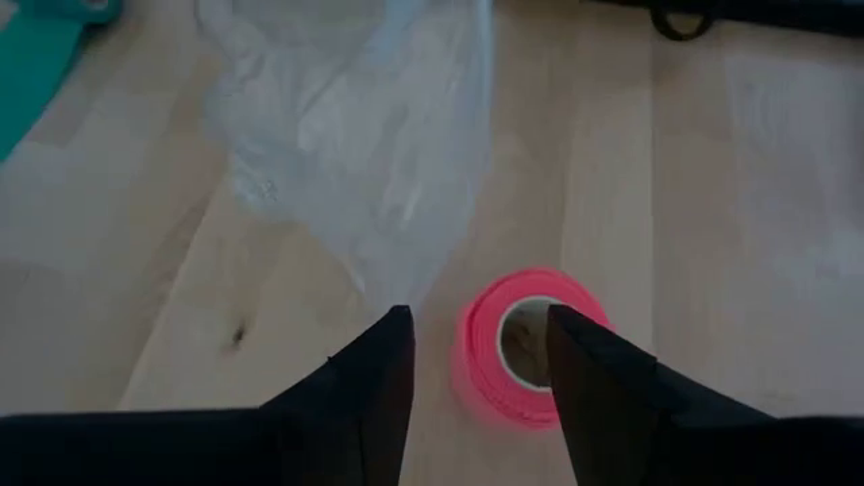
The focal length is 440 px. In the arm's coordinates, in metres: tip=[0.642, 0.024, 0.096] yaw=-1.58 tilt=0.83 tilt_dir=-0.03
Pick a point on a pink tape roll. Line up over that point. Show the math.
Pink tape roll: pixel (508, 402)
Spot straight below the gripper: (467, 347)
Error right in the image ≈ 0.011 m
Error up in the image ≈ -0.016 m
Image right, in the arm's axes = (cos(yaw), sin(yaw)) = (cos(-1.58), sin(-1.58)) = (-0.009, -1.000)
Image up, in the arm's axes = (-sin(yaw), cos(yaw)) = (1.000, -0.009)
Move = error right * image right + error up * image up = 0.011 * (-0.009, -1.000) + (-0.016) * (1.000, -0.009) = (-0.016, -0.011) m
Target = tip + move = (0.642, 0.024) + (-0.016, -0.011) = (0.626, 0.013) m
Length of the move = sqrt((-0.016)^2 + (-0.011)^2) = 0.019 m
Lined up already (within 0.02 m)? 0.019 < 0.02, so yes
